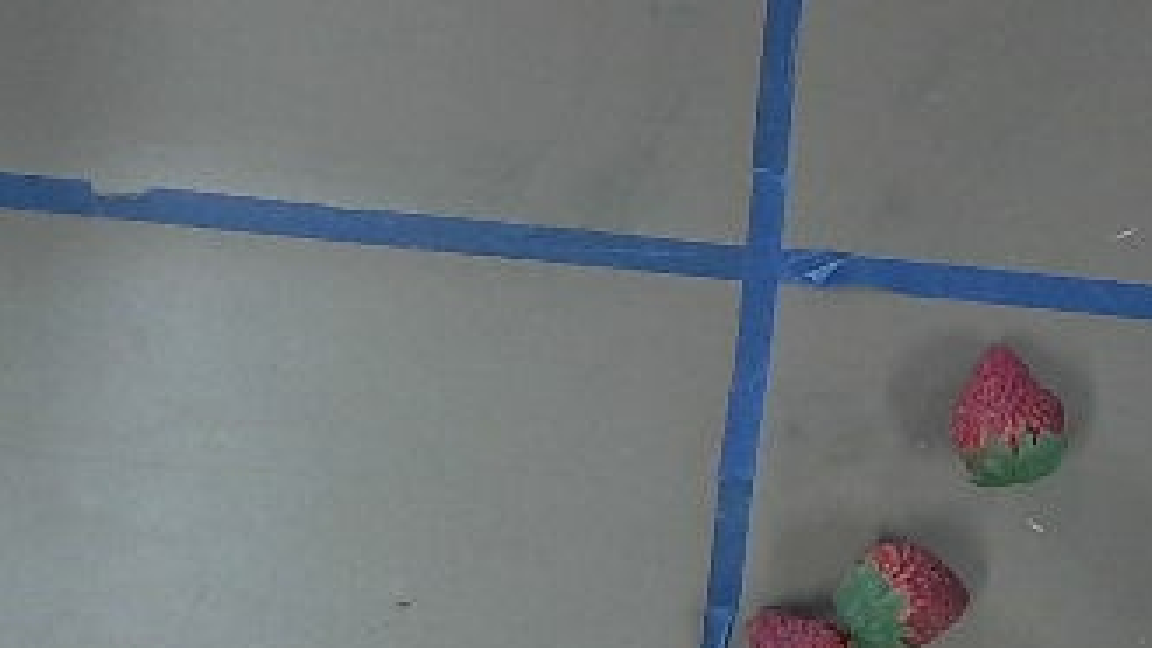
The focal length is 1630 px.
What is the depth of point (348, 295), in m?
0.46
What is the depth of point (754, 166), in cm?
46.0
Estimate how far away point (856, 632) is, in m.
0.46
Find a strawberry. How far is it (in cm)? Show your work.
Position in the image: (1010, 418)
Edge pixels: (1008, 348), (1008, 481)
Size in the image = 481 - 348 = 133 px
Real size ≈ 3.7 cm
Distance = focal length · real size / size in the image = 1630 · 3.7 / 133 = 45.3 cm
